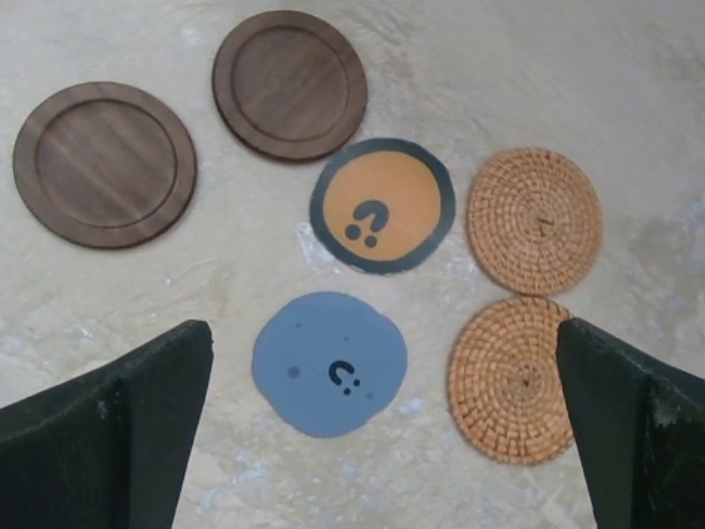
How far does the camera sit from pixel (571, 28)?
39.7 cm
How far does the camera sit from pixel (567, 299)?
38.3 cm
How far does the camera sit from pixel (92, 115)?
31.8 cm
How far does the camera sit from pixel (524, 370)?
36.8 cm
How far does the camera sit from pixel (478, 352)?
36.1 cm
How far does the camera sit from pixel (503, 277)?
36.7 cm
